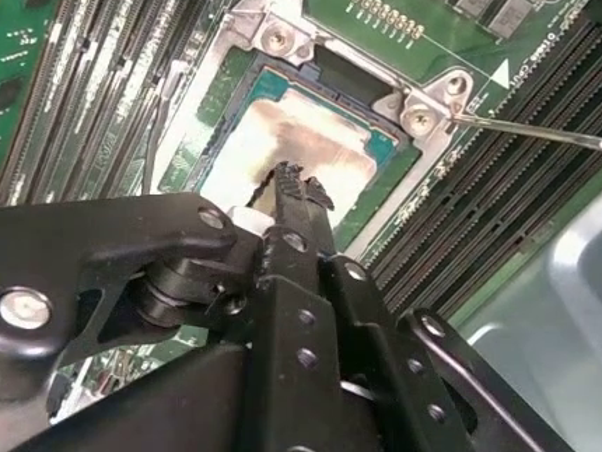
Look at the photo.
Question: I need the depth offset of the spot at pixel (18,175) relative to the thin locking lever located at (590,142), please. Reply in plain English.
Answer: 1.9 in behind.

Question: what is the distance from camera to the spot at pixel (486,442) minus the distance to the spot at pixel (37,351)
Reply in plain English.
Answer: The spot at pixel (486,442) is 1.7 in farther back.

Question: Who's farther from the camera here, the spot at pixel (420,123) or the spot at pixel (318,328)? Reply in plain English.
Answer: I think the spot at pixel (420,123).

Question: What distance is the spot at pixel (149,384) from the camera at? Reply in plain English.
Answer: Approximately 2.8 in.

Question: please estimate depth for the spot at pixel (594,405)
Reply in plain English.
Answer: It's about 6.2 in away.

